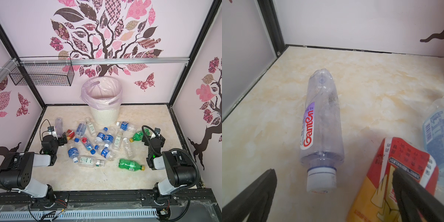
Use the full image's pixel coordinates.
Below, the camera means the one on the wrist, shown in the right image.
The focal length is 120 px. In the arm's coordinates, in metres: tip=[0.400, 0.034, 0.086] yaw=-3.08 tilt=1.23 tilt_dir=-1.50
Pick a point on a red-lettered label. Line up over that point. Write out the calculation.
Red-lettered label: pixel (308, 128)
Going straight down, the gripper lands at: (332, 191)
Error right in the image ~ -0.029 m
Error up in the image ~ 0.060 m
Image right, in the arm's axes = (cos(yaw), sin(yaw)) = (cos(-3.08), sin(-3.08)) = (-0.998, -0.062)
Image up, in the arm's axes = (-sin(yaw), cos(yaw)) = (0.062, -0.998)
Move = error right * image right + error up * image up = -0.029 * (-0.998, -0.062) + 0.060 * (0.062, -0.998) = (0.033, -0.058) m
Goal = tip + move = (0.400, 0.034) + (0.033, -0.058) = (0.433, -0.024) m
Distance to move = sqrt(0.033**2 + (-0.058)**2) = 0.067 m
Already lined up (within 0.02 m)? 0.067 >= 0.02, so no
